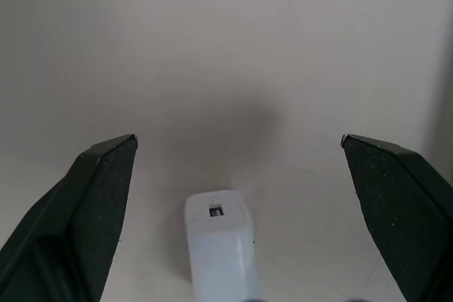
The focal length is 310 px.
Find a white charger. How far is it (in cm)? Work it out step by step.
Pixel: (223, 248)
Opposite edges: (189, 254), (253, 247)
Size in pixels = √((253 - 189)² + (254 - 247)²) = 64 px
True size ≈ 2.3 cm
Depth = focal length × true size / size in pixels = 310 × 2.3 / 64 = 11.1 cm
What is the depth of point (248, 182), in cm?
13.4
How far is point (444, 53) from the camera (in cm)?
13.4
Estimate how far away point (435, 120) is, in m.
0.138
